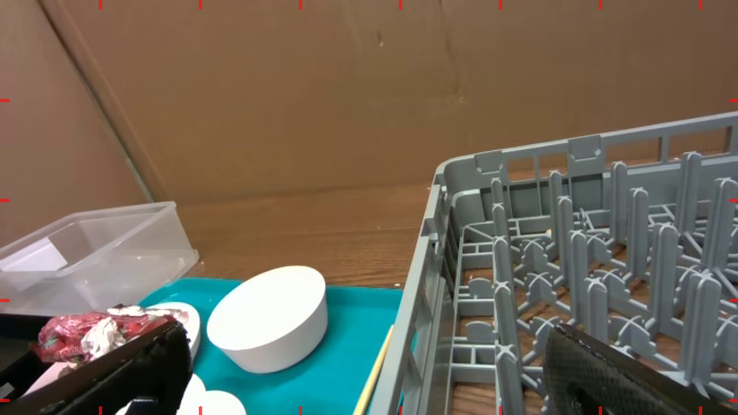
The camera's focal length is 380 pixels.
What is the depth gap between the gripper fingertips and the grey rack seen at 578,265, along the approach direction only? Approx. 6.1 in.
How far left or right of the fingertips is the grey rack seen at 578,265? Approximately 6.0 in to the right.
